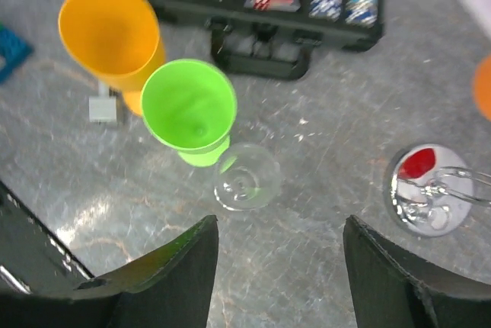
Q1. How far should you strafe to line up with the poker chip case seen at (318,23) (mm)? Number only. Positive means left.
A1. -47

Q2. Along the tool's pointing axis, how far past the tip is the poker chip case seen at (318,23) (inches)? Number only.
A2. 14.3

